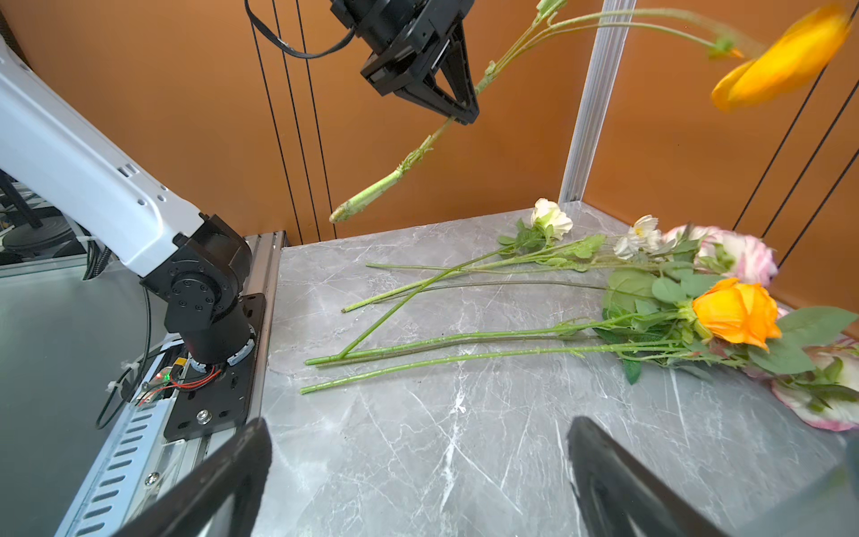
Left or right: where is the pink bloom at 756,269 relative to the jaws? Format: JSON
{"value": "right"}
